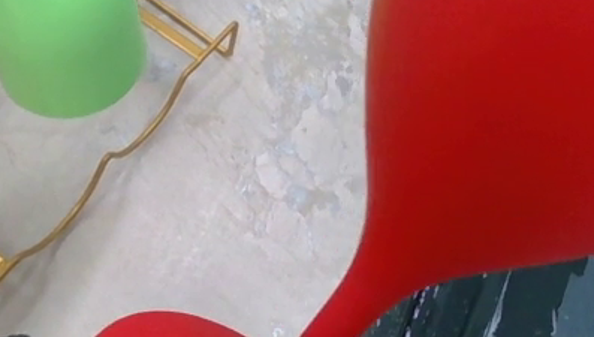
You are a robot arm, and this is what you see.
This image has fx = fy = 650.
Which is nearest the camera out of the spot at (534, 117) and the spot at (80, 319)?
The spot at (534, 117)
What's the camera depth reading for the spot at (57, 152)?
20.2 inches
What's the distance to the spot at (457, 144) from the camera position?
3.5 inches
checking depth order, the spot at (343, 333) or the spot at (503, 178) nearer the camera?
The spot at (503, 178)
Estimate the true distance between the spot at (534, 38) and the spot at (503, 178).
0.8 inches
